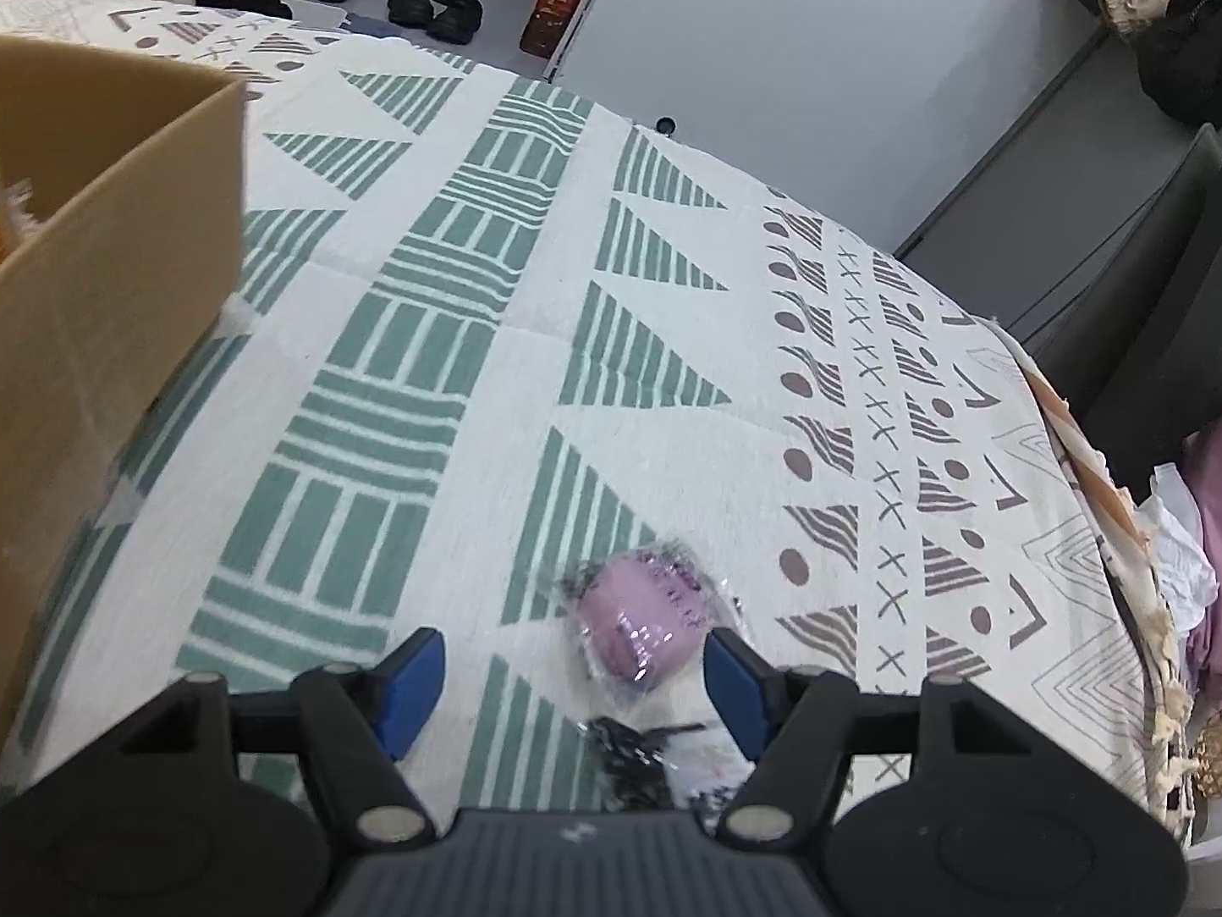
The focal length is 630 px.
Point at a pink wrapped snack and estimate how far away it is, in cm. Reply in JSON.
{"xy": [648, 612], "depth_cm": 18.2}
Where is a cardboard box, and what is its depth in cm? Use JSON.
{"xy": [52, 367], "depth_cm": 9.3}
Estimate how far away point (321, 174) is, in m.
0.250
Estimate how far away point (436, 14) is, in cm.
127.6
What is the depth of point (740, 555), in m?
0.222
